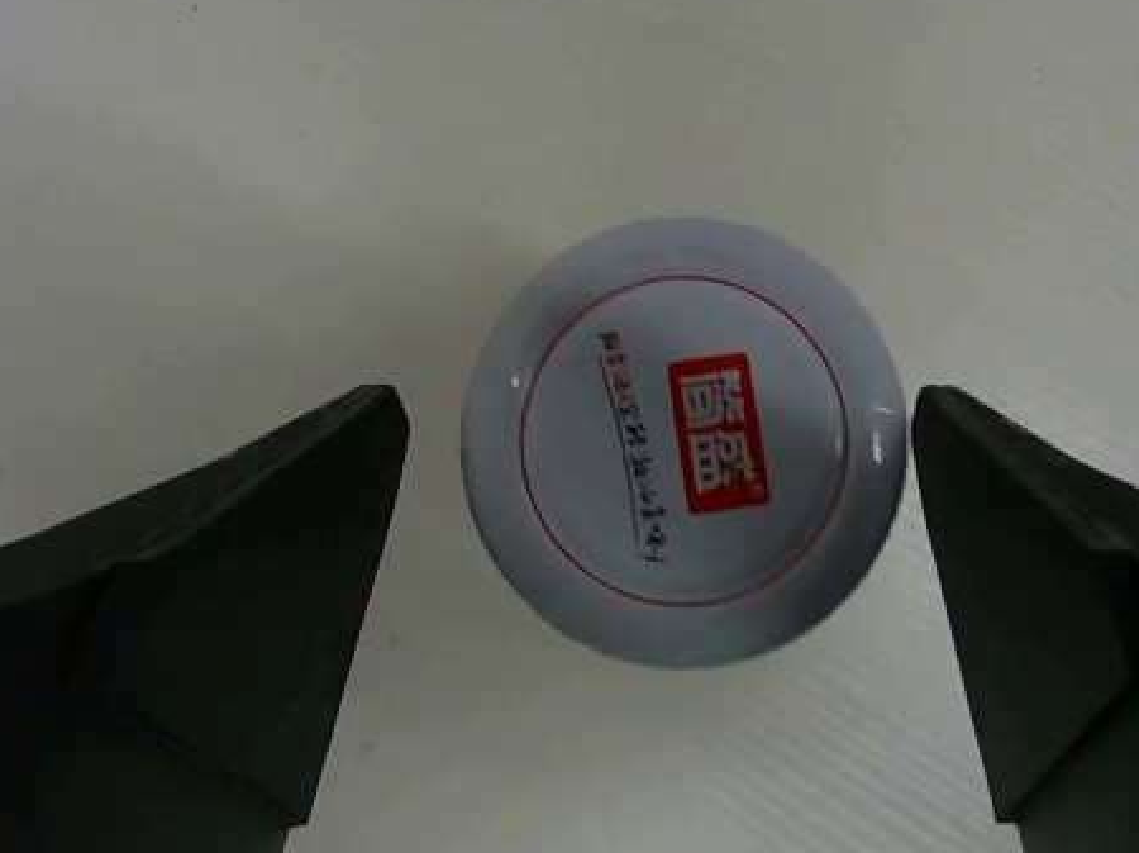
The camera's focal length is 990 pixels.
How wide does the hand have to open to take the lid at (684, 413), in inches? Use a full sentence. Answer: To grasp the lid at (684, 413), the gripper must open about 2.4 in.
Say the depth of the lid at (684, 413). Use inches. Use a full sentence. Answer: The image puts the lid at (684, 413) at a depth of 5.3 in.
